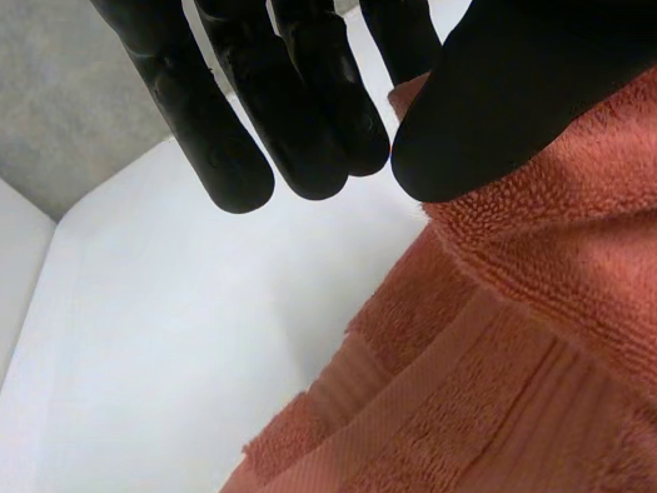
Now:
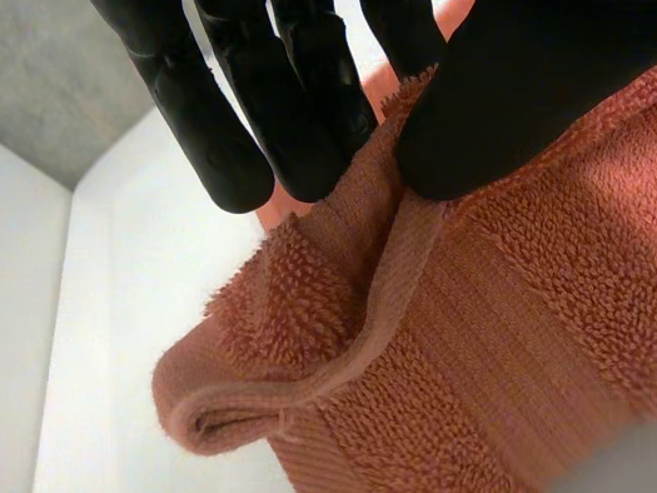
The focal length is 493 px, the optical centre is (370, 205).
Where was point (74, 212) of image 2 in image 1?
[54, 243]
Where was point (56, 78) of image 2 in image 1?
[57, 119]
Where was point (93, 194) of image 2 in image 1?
[73, 230]
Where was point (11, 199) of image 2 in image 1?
out of view
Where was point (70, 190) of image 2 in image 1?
[55, 222]
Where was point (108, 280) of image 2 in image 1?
[66, 323]
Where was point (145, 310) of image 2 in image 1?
[91, 361]
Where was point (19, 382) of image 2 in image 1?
out of view
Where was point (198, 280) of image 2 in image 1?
[140, 341]
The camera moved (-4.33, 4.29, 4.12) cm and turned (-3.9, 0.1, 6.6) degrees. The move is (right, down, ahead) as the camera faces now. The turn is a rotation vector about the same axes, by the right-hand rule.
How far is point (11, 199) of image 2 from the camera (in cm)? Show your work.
In image 1: out of view, so can't triangulate
Estimated depth ~ 48.2 cm
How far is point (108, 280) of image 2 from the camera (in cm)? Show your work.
In image 1: (66, 323)
Lens distortion: small
With the camera's turn undone = (66, 323) rotated by (3.9, -0.1, -6.6) degrees = (83, 322)
Parallax in y = 322 - 280 = 42 px
Pixels from centre = 322 - 205 = 117 px
Depth = (focal length * move down - pixels from centre * move ahead) / parallax = (493 * 4.29 - 117 * 4.12) / 42 = (2114.97 - 482.04) / 42 = 1632.93 / 42 = 38.9 cm
